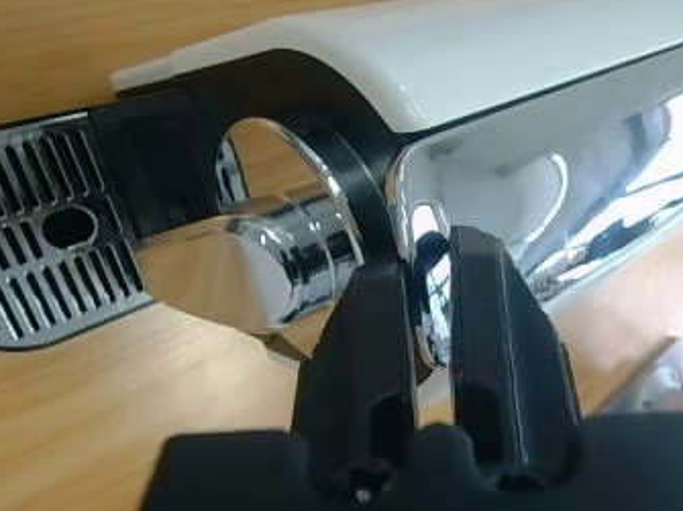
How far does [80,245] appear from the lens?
10.18 inches

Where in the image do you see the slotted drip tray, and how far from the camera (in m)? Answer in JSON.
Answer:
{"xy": [17, 249], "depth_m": 0.246}

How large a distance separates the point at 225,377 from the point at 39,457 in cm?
8.9

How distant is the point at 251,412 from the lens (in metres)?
0.35

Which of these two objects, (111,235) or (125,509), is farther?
(125,509)

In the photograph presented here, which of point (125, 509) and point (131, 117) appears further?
point (125, 509)

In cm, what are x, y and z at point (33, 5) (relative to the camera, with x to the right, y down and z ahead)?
(-12.0, -9.9, 26.3)

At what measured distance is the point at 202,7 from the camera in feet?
0.99

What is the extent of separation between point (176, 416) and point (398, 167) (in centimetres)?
23.6

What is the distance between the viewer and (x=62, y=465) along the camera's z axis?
0.29 metres

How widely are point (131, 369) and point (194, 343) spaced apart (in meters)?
0.03

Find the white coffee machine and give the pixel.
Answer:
(557,64)

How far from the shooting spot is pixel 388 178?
129 millimetres

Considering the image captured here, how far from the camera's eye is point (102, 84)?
0.922 feet

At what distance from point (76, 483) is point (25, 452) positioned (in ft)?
0.09

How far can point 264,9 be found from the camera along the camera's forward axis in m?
0.32

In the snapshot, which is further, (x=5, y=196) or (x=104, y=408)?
(x=104, y=408)

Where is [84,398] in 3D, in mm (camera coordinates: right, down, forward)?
(-116, 66, 293)

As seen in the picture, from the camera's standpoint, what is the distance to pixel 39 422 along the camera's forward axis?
0.28m
